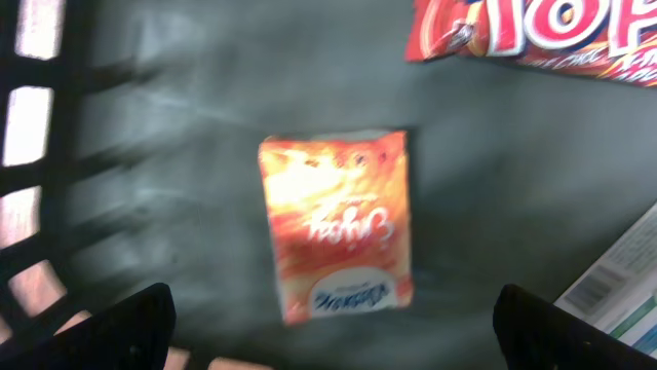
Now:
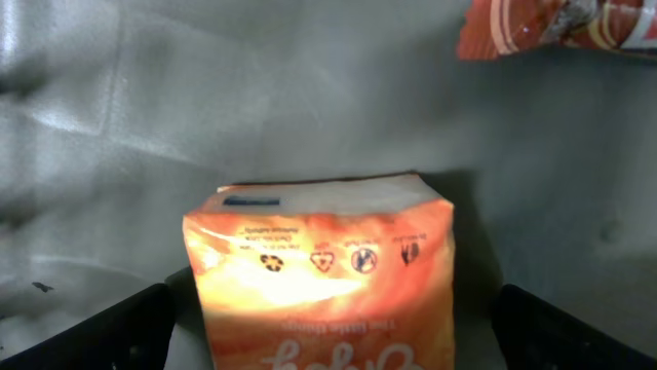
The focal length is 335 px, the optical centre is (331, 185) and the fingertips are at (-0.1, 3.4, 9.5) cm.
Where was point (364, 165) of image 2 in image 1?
[354, 123]
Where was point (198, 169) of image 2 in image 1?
[252, 130]
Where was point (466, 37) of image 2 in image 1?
[408, 48]
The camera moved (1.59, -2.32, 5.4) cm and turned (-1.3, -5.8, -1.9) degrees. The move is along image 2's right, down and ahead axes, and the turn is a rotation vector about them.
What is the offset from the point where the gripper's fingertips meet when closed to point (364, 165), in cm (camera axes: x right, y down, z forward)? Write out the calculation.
Same point in image 1: (354, 123)
Lens distortion: small
Without the rotation = (354, 123) rotated by (1.3, 5.8, 1.9) degrees = (391, 116)
Shift in y = 116 − 165 = -49 px
Pixels from centre = 116 − 185 = -69 px
Depth = (focal length × move down − pixels from centre × move ahead) ÷ shift = (335 × (-2.32) − (-69) × 5.4) ÷ (-49) = (-777.2 − (-372.6)) ÷ (-49) = -404.6 ÷ (-49) = 8.3 cm
Right of the camera = (x − centre x) × depth ÷ focal length = (364 − 331) × 8.3 ÷ 335 = 0.8 cm
Down from the camera = (y − centre y) × depth ÷ focal length = (165 − 185) × 8.3 ÷ 335 = -0.5 cm
From the fingertips = (right, down, depth) − fingertips = (0.8, -0.5, 8.3) − (-0.1, 3.4, 9.5) = (0.9, -3.9, -1.2) cm
Would closing now pinch that exact spot? no
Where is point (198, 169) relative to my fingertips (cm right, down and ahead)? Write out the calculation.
Same point in image 1: (252, 130)
Lens distortion: small
Without the rotation = (252, 130) rotated by (1.3, 5.8, 1.9) degrees = (289, 121)
Shift in x = 289 − 198 = 91 px
Pixels from centre = 289 − 331 = -42 px
Depth = (focal length × move right − pixels from centre × move ahead) ÷ shift = (335 × 1.59 − (-42) × 5.4) ÷ 91 = (532.65 − (-226.8)) ÷ 91 = 759.45 ÷ 91 = 8.3 cm
Right of the camera = (x − centre x) × depth ÷ focal length = (198 − 331) × 8.3 ÷ 335 = -3.3 cm
Down from the camera = (y − centre y) × depth ÷ focal length = (169 − 185) × 8.3 ÷ 335 = -0.4 cm
From the fingertips = (right, down, depth) − fingertips = (-3.3, -0.4, 8.3) − (-0.1, 3.4, 9.5) = (-3.2, -3.8, -1.2) cm
Would closing now pinch that exact spot? no
